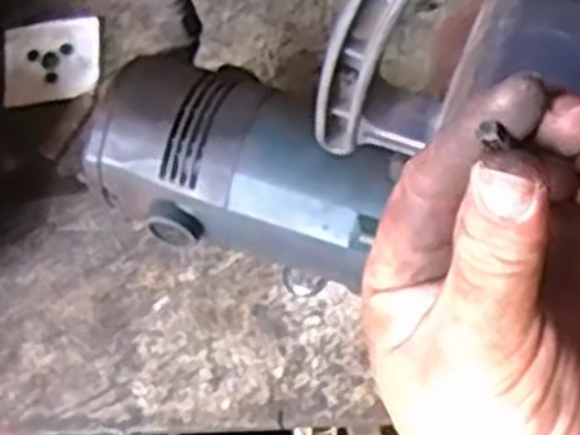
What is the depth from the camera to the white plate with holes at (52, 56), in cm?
60.0
